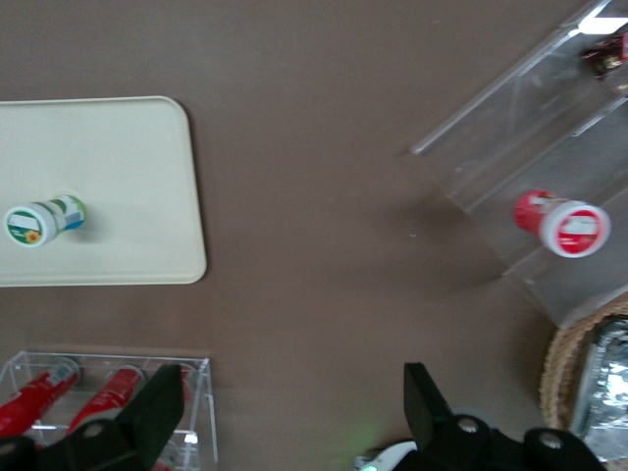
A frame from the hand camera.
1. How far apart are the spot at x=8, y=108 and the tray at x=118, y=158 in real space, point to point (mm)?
155 mm
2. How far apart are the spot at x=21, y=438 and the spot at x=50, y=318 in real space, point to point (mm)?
628 mm
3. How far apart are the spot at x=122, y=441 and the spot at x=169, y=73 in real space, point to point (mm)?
497 mm
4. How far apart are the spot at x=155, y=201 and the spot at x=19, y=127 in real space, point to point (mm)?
205 mm
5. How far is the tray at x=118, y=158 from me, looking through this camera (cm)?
52.2 cm
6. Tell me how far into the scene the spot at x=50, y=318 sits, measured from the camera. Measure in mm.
605 mm
